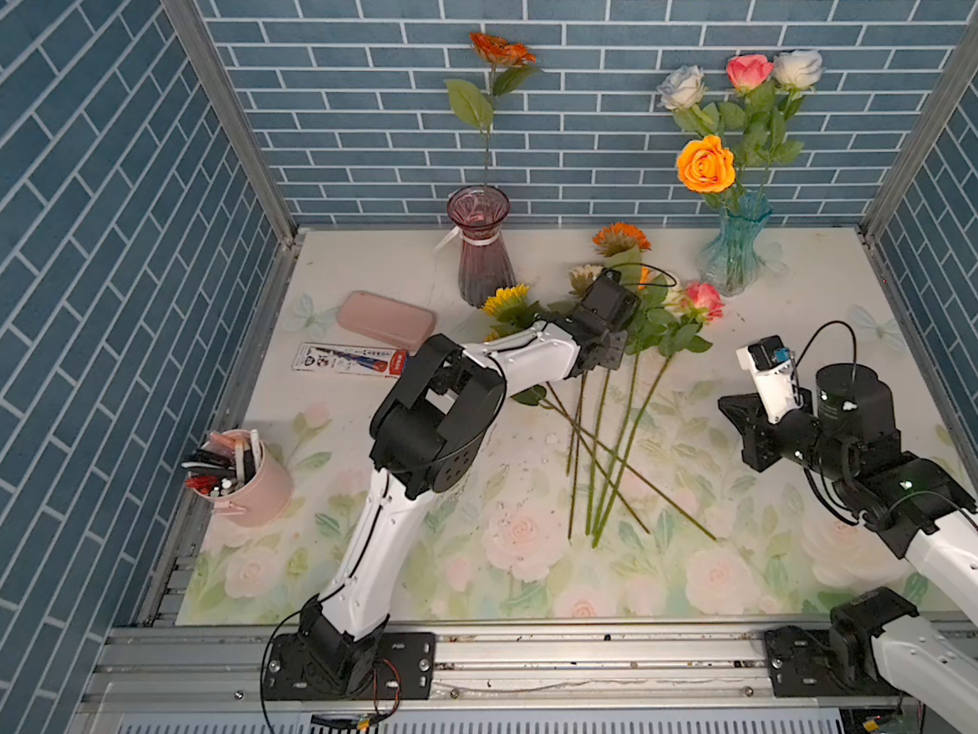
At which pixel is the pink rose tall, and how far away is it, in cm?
(756, 121), 97.0 cm
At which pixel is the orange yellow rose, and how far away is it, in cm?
(704, 165), 82.7 cm
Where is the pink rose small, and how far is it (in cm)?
(703, 303), 106.6 cm
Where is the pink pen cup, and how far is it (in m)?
(250, 481), 0.789 m
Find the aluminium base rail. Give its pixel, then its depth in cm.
(507, 701), 73.3 cm
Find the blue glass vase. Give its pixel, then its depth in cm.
(731, 261), 108.3 cm
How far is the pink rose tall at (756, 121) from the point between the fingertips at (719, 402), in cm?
45.7
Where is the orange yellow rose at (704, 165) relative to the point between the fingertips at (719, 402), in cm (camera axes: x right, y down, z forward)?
-1.2, -31.3, 3.1
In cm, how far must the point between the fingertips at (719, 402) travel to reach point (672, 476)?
18.3
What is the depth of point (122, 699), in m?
0.732
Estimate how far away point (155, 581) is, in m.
0.861
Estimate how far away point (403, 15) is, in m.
0.933
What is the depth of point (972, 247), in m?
0.987
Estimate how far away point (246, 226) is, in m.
1.129
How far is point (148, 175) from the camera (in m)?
0.847
